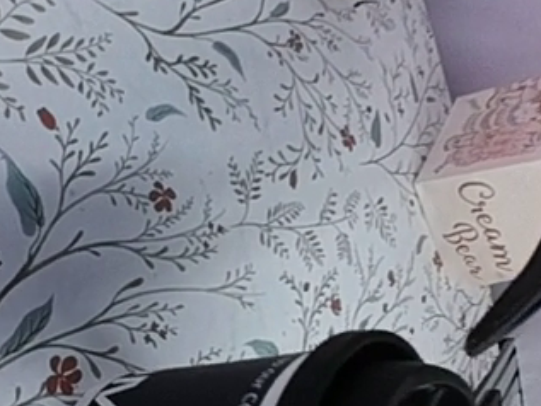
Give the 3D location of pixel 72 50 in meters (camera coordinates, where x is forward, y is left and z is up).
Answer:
(0.219, 0.079, 0.062)

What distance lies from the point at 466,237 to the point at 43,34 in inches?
14.70

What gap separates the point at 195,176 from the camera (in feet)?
0.869

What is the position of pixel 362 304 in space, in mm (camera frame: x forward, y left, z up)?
(368, -59, -65)

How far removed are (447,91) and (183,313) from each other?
0.455 metres

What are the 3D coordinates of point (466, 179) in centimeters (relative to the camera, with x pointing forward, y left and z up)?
(44.5, -15.6, 1.9)

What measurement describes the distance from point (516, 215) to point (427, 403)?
336mm

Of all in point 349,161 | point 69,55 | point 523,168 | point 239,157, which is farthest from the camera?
point 523,168

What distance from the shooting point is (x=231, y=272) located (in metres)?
0.272

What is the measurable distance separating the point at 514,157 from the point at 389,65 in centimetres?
13.1

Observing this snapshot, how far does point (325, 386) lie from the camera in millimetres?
125

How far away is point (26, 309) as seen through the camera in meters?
0.185

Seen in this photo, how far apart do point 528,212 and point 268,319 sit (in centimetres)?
25.1

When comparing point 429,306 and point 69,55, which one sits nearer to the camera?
point 69,55

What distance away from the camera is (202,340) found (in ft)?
0.817

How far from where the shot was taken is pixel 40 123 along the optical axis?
0.662ft

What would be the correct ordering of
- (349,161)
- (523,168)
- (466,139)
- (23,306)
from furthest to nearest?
(466,139) > (523,168) > (349,161) > (23,306)

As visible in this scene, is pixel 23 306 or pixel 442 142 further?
pixel 442 142

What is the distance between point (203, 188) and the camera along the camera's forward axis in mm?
267

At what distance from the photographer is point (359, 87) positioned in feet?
1.379

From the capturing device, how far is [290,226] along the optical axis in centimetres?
31.8

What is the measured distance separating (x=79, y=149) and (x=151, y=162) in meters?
0.037

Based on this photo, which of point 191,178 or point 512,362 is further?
point 512,362
